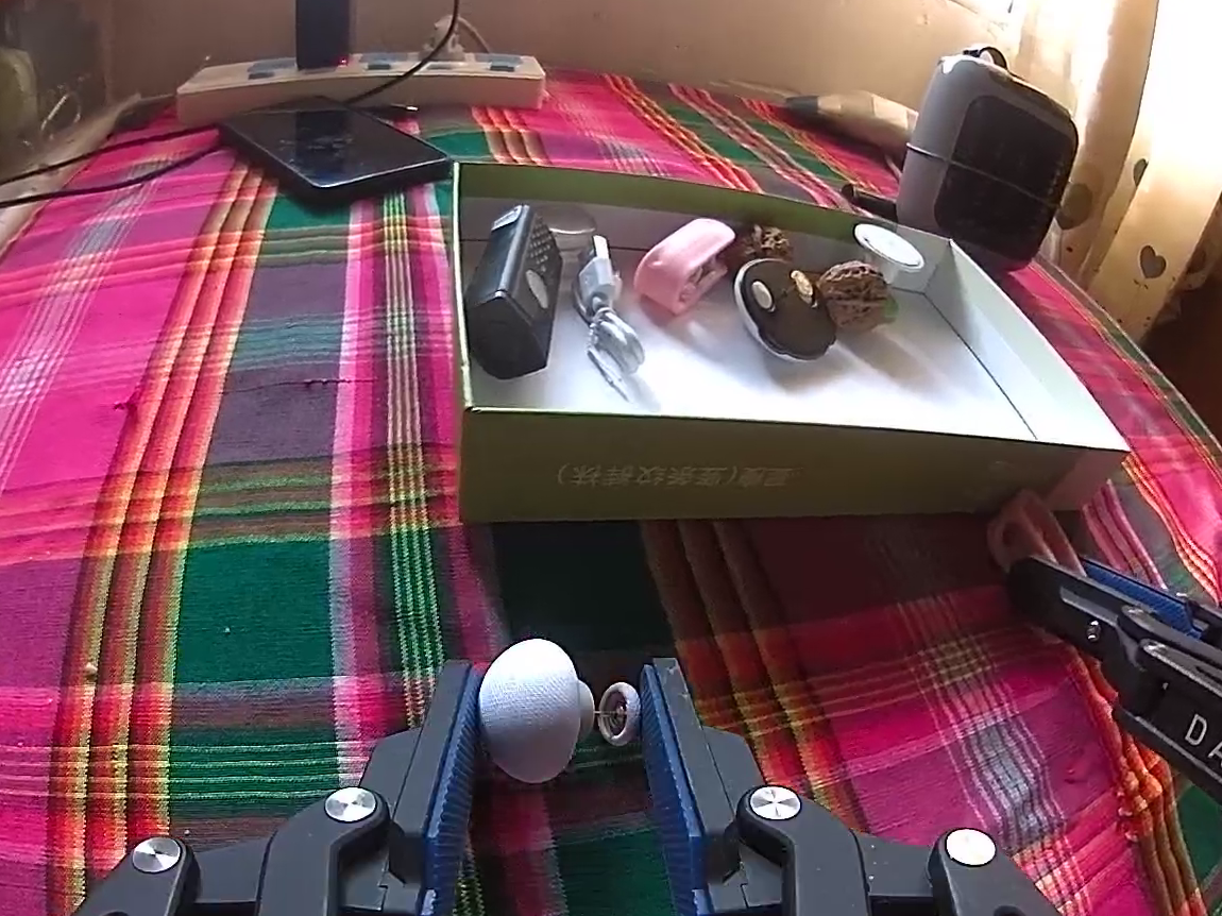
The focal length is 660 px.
Question: Give your best guess for how wide the white ball seen at x=532, y=704 is.
Answer: 1.9 cm

Question: Does the white ball seen at x=532, y=704 or the phone seen at x=332, y=157 sit farther from the camera?
A) the white ball B) the phone
Answer: B

Question: Which one is closer up, the power strip seen at x=479, y=81 or the pink case seen at x=685, y=263?
A) the pink case B) the power strip
Answer: A

